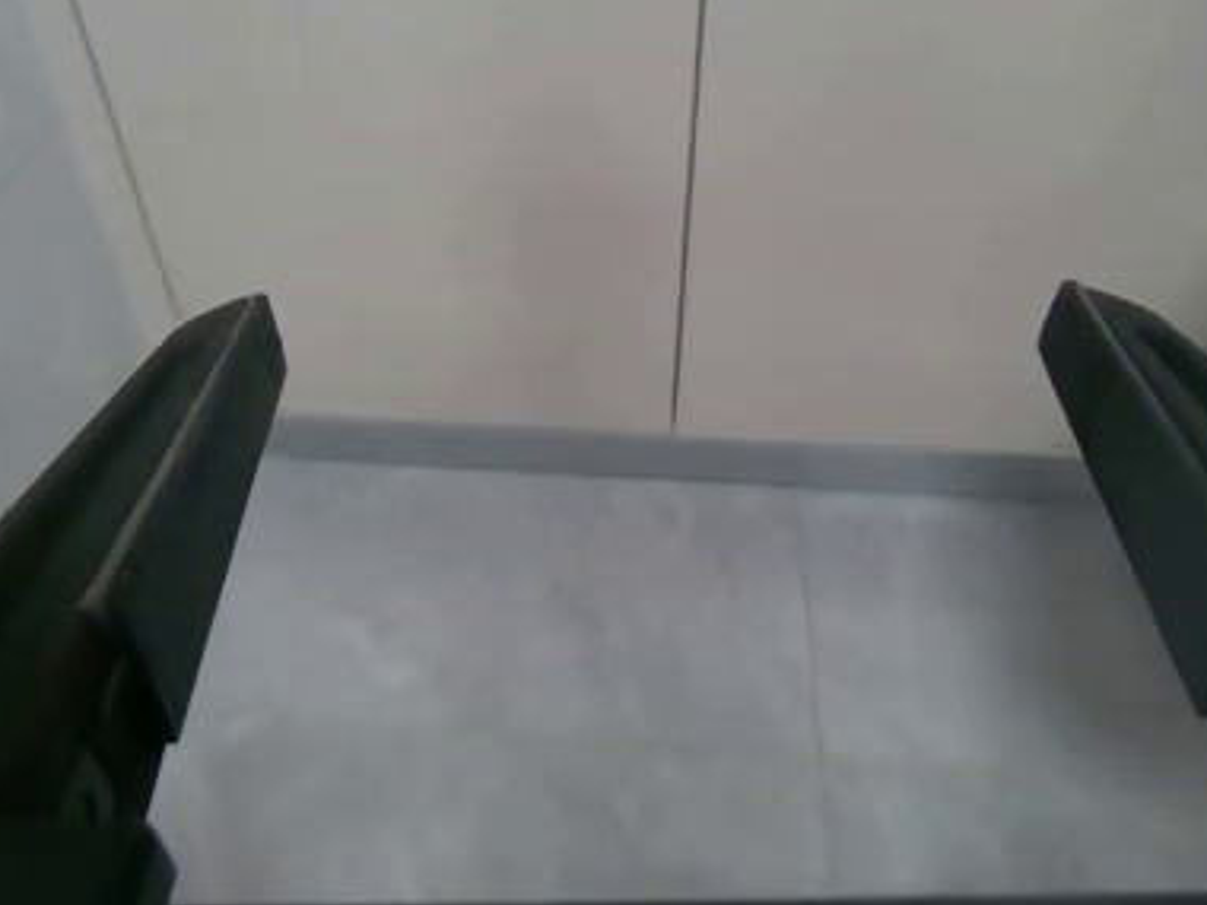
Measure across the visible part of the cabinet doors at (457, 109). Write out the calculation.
True size ~ 39.1 cm
Opposite edges: (109, 109), (690, 109)
Apparent size = 690 - 109 = 581 px
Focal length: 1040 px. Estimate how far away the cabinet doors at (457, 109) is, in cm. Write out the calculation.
Depth = focal length * true size / apparent size = 1040 * 39.1 / 581 = 70.0 cm
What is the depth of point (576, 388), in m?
0.849
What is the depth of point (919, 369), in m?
0.810
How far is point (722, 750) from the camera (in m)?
0.790
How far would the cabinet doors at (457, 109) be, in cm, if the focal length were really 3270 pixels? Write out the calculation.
Depth = focal length * true size / apparent size = 3270 * 39.1 / 581 = 220.1 cm
